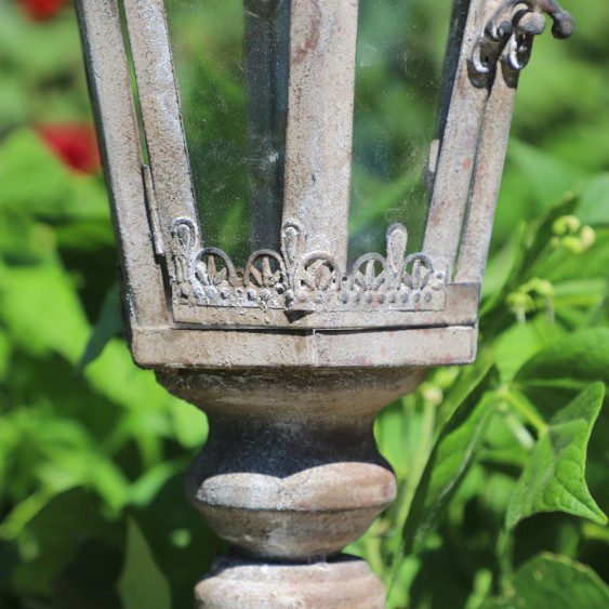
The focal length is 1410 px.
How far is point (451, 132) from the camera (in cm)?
55.8
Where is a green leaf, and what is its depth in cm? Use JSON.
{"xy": [448, 466], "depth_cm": 59.9}
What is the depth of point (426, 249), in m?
0.560
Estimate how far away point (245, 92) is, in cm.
54.4
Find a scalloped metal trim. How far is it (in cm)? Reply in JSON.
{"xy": [305, 276], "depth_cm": 52.8}
